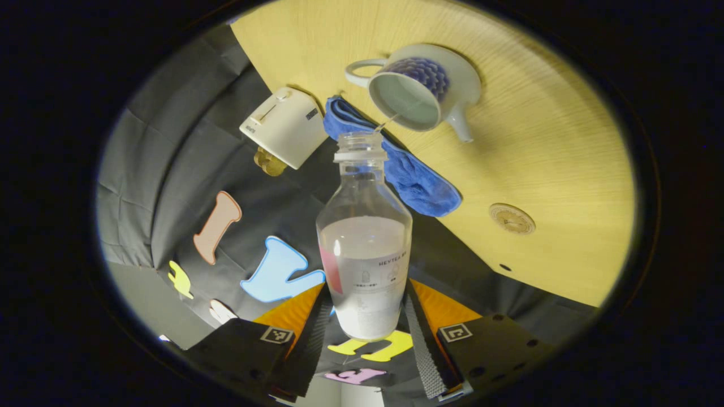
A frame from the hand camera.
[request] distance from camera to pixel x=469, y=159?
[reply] Its depth is about 22.6 centimeters.
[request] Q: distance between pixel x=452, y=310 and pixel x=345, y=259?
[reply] The distance is about 7.4 centimeters.
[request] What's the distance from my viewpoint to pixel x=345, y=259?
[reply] About 9.3 centimeters.
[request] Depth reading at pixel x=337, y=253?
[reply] The camera is 9.4 centimeters from pixel x=337, y=253.
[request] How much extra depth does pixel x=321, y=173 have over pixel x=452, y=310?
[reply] Roughly 47.7 centimeters farther from the camera.
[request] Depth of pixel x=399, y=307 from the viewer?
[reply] Around 11.9 centimeters.
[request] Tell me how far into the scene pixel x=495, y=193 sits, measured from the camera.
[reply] Close to 24.3 centimeters.
